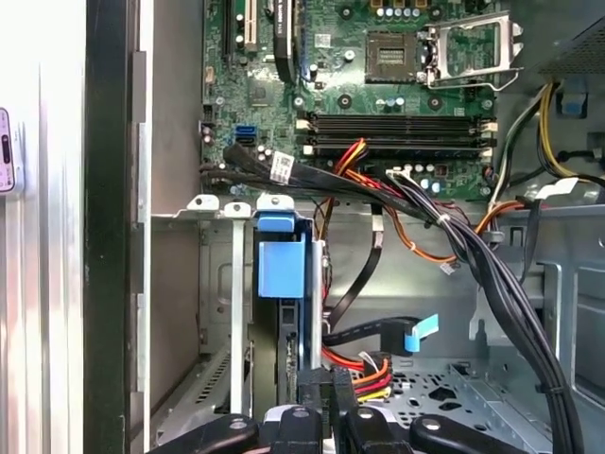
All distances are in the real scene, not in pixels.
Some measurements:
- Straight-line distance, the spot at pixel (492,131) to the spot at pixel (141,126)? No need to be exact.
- Approximately 27 cm
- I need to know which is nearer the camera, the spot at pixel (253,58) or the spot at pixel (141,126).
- The spot at pixel (141,126)
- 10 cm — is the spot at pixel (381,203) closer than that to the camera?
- Nope
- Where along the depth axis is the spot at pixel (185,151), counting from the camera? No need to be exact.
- Approximately 28 cm
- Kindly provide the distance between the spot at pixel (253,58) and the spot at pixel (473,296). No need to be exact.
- Approximately 28 cm
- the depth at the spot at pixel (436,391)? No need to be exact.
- Approximately 29 cm
